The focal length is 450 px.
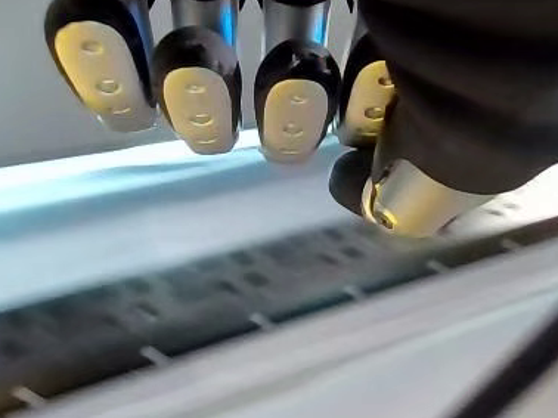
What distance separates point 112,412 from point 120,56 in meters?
0.197

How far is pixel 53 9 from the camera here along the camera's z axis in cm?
9.6

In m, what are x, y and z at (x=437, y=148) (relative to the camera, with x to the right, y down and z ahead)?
(0.030, -0.011, 0.082)

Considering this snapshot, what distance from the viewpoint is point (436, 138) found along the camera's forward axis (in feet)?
0.257

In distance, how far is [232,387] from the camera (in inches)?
10.45

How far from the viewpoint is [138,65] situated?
107 mm

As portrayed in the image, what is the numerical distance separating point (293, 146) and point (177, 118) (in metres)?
0.033

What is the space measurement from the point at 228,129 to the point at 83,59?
4.1 centimetres

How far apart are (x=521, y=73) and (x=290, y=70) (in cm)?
6.0

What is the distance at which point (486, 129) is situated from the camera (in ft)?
0.224

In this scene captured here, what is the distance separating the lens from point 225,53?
0.370 feet

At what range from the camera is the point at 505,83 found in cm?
5.8

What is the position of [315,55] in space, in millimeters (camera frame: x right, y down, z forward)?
(9, -38, 108)

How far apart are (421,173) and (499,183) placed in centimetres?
1.7

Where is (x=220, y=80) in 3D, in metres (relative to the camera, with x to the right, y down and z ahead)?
(-0.015, -0.033, 0.111)

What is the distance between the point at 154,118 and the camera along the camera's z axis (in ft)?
0.417

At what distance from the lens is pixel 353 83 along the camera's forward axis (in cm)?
10.4
